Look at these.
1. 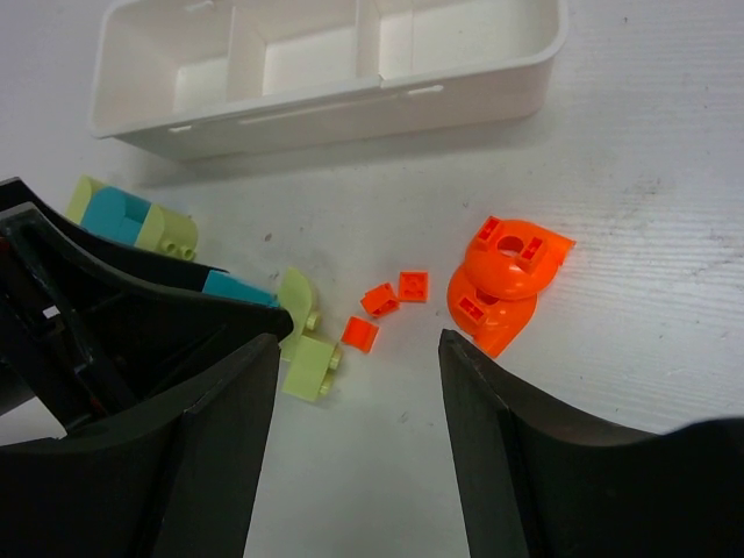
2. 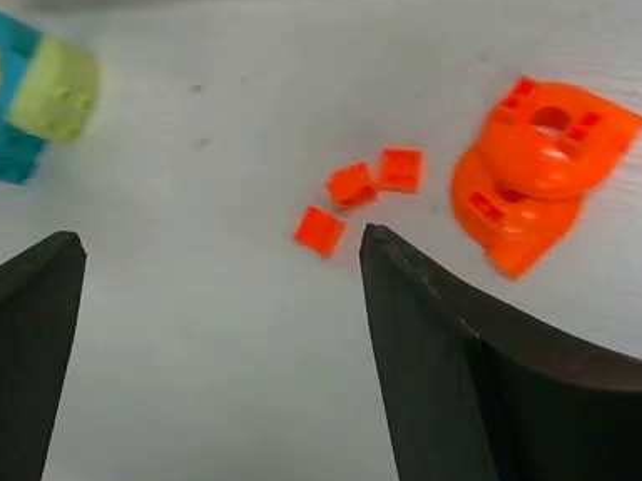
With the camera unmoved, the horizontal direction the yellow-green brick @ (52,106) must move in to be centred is right.
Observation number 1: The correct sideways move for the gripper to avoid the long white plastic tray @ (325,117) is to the right.
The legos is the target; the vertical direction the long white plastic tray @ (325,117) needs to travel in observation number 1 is down.
